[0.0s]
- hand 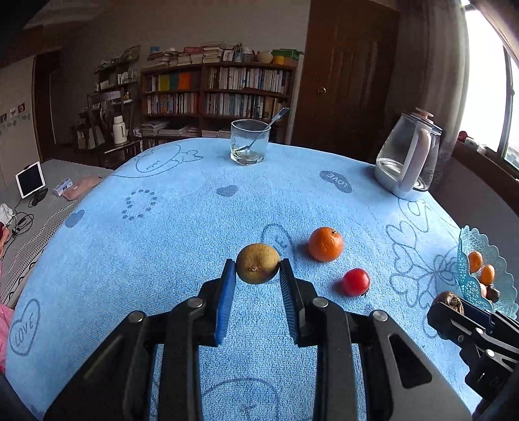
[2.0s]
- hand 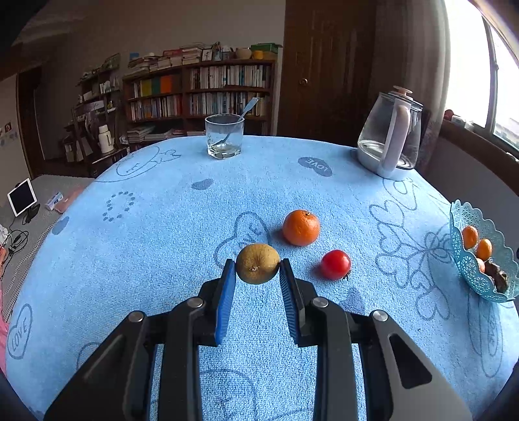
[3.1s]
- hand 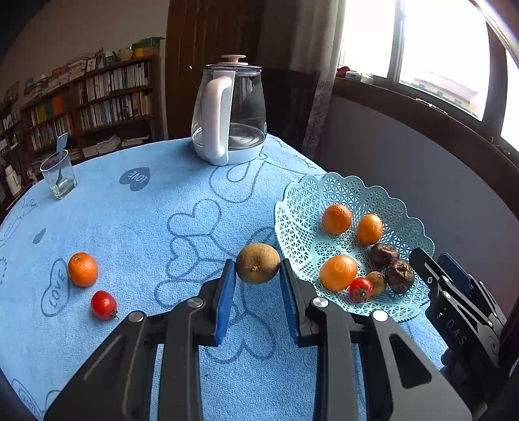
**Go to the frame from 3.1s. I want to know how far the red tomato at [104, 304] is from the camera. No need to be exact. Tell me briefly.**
In camera coordinates, the red tomato at [104, 304] has a depth of 0.13 metres.

